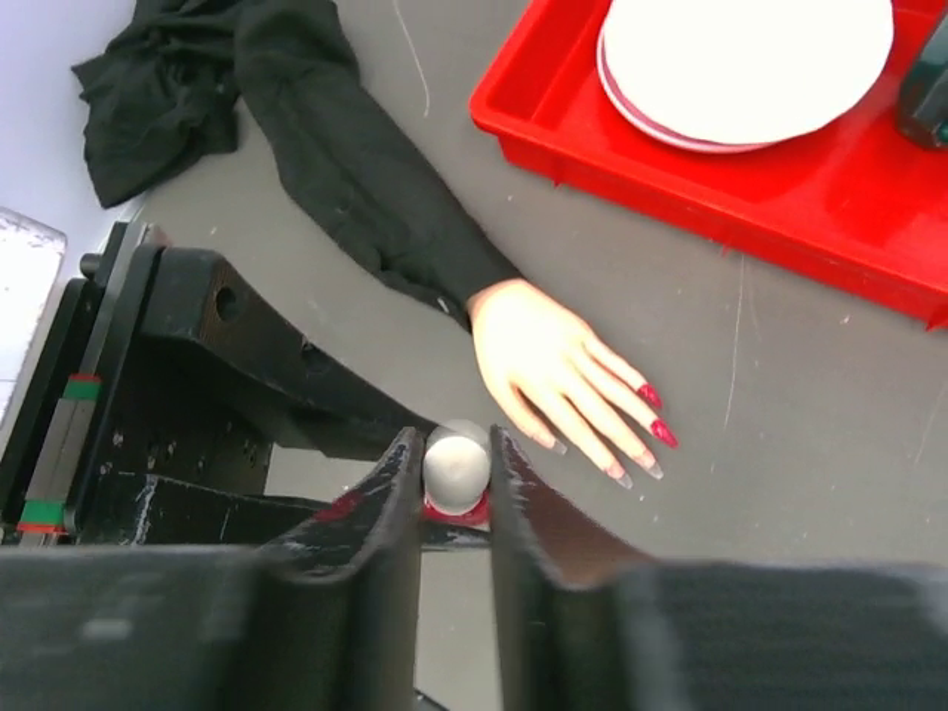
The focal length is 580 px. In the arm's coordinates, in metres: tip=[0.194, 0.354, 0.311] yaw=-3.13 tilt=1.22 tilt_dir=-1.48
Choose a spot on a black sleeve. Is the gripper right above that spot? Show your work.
Black sleeve: pixel (350, 169)
Spot straight below the gripper: (549, 520)
Gap right in the image ≈ -0.151 m
Gap up in the image ≈ 0.285 m
Image right, in the arm's axes = (cos(yaw), sin(yaw)) = (cos(-3.13), sin(-3.13)) = (-1.000, -0.012)
Image up, in the arm's axes = (-sin(yaw), cos(yaw)) = (0.012, -1.000)
Move = gap right * image right + gap up * image up = -0.151 * (-1.000, -0.012) + 0.285 * (0.012, -1.000) = (0.154, -0.283) m
New position = tip + move = (0.194, 0.354) + (0.154, -0.283) = (0.348, 0.071) m
Length of the move = sqrt(0.154^2 + (-0.283)^2) = 0.322 m
Lined up (within 0.02 m)? 0.322 >= 0.02, so no
